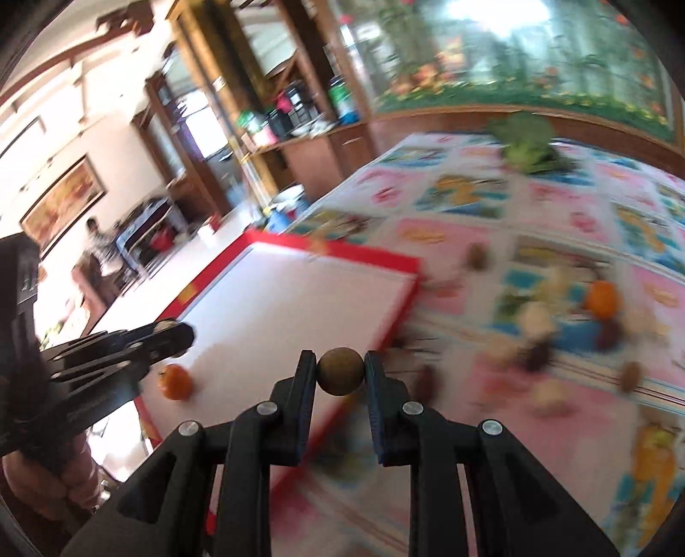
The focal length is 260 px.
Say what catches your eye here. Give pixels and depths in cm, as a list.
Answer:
- round brown fruit (341, 370): 10.7 cm
- small orange fruit (174, 381): 19.5 cm

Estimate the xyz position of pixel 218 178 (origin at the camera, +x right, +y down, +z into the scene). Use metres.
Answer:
(-1.709, -1.571, 3.212)

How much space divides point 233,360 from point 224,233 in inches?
115.66

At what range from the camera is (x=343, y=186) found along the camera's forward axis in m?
0.44

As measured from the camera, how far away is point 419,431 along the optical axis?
0.07 metres

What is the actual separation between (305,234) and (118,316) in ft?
11.41

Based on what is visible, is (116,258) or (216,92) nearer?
(216,92)

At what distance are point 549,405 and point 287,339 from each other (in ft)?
0.69

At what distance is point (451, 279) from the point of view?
22.3 centimetres

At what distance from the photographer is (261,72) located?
153.7 cm

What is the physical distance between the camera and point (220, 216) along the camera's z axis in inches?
130.08

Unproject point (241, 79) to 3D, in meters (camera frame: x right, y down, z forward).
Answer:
(-0.769, -1.653, 1.471)

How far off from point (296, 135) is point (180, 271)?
78.62 inches

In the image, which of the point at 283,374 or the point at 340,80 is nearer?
the point at 283,374

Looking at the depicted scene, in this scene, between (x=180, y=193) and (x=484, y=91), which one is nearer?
(x=484, y=91)

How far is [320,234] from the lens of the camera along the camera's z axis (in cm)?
35.1

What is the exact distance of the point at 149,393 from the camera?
0.23 m

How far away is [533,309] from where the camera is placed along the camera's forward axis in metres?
0.15
